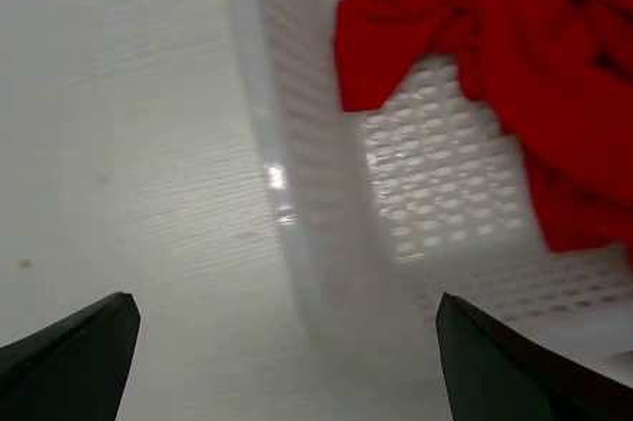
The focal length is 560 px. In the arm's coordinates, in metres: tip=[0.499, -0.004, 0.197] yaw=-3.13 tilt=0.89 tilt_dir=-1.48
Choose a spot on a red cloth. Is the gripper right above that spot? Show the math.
Red cloth: at (600, 17)
Spot straight below the gripper: (315, 284)
Error right in the picture ≈ 0.133 m
Error up in the picture ≈ 0.127 m
Picture right, in the arm's axes = (cos(yaw), sin(yaw)) = (cos(-3.13), sin(-3.13)) = (-1.000, -0.012)
Picture up, in the arm's axes = (-sin(yaw), cos(yaw)) = (0.012, -1.000)
Move = error right × picture right + error up × picture up = 0.133 × (-1.000, -0.012) + 0.127 × (0.012, -1.000) = (-0.131, -0.129) m
Goal = tip + move = (0.499, -0.004) + (-0.131, -0.129) = (0.368, -0.133) m
Distance to move = √((-0.131)² + (-0.129)²) = 0.184 m
Lined up (within 0.02 m)? 0.184 ≥ 0.02, so no
